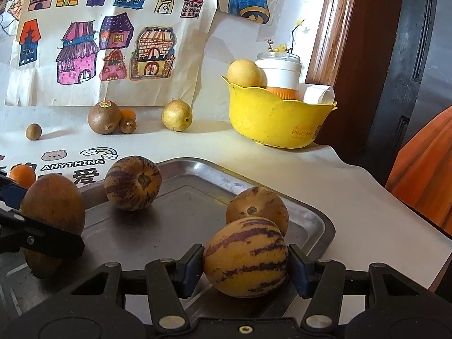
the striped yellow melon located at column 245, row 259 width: 4 centimetres
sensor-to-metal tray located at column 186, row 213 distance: 23 centimetres
